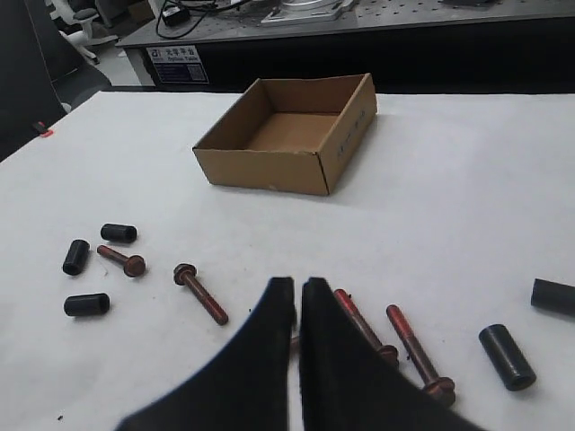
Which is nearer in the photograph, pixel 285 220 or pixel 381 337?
pixel 381 337

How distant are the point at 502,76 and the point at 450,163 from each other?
0.597ft

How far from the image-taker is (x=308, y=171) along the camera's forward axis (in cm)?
41.7

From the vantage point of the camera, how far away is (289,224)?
0.410 m

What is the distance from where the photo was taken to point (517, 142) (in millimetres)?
416

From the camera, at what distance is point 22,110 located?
95.6cm

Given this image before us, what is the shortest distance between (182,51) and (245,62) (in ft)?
0.421

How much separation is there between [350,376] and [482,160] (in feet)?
1.233

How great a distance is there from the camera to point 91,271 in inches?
17.05

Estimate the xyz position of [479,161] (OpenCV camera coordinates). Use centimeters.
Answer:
(17.2, -3.3, 41.0)

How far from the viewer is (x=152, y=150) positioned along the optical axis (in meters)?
0.594

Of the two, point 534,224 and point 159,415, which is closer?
point 159,415

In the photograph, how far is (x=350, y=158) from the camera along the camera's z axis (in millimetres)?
460

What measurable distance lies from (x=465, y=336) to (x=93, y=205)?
43.1 centimetres

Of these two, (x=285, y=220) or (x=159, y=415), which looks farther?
(x=285, y=220)

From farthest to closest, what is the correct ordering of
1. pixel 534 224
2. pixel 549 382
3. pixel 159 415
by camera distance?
pixel 534 224
pixel 549 382
pixel 159 415

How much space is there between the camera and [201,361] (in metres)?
0.324

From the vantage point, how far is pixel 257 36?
656 mm

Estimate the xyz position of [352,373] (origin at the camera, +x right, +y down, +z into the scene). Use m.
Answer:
(0.011, 0.031, 0.079)

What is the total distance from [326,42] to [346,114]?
208mm

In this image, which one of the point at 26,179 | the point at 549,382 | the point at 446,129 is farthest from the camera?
the point at 26,179

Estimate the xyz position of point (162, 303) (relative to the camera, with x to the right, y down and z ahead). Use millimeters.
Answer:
(-111, 91, 376)

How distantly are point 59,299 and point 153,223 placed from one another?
111 mm
